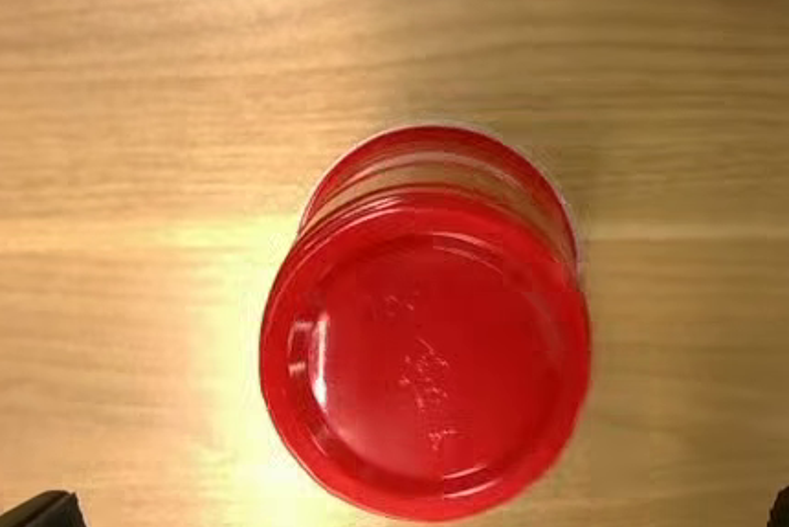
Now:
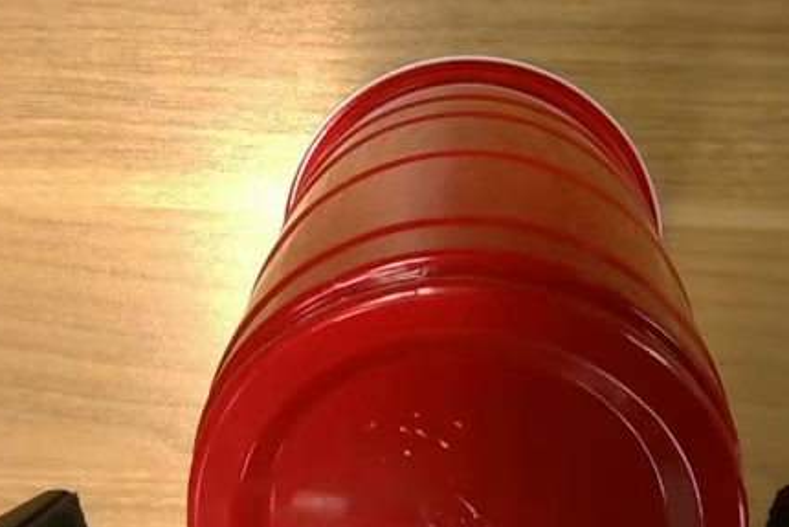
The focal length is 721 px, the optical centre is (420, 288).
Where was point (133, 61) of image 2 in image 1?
[180, 137]
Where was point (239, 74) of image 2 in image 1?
[259, 143]
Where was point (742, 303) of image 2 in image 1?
[646, 297]
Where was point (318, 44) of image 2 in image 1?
[316, 120]
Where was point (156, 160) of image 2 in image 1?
[196, 210]
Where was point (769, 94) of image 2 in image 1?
[645, 139]
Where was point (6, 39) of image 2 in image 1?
[86, 126]
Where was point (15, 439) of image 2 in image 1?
[75, 446]
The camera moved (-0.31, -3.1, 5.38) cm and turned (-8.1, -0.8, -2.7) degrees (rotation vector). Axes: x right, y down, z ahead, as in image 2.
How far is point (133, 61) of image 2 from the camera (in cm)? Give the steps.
Same point in image 1: (180, 137)
Lens distortion: small
Corrected for the turn = (180, 137) rotated by (8.1, 0.8, 2.7) degrees = (191, 16)
Disparity in x = 191 − 133 = 58 px
Pixels from centre = 191 − 420 = -229 px
Depth = (focal length × move right − pixels from centre × move ahead) ÷ disparity = (721 × (-0.31) − (-229) × 5.38) ÷ 58 = (-223.51 − (-1232.02)) ÷ 58 = 1008.51 ÷ 58 = 17.4 cm
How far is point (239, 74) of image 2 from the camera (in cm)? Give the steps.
Same point in image 1: (259, 143)
Lens distortion: small
Corrected for the turn = (259, 143) rotated by (8.1, 0.8, 2.7) degrees = (273, 26)
Disparity in y = 26 − 74 = -48 px
Pixels from centre = 26 − 288 = -262 px
Depth = (focal length × move down − pixels from centre × move ahead) ÷ disparity = (721 × (-3.1) − (-262) × 5.38) ÷ (-48) = (-2235.1 − (-1409.56)) ÷ (-48) = -825.54 ÷ (-48) = 17.2 cm
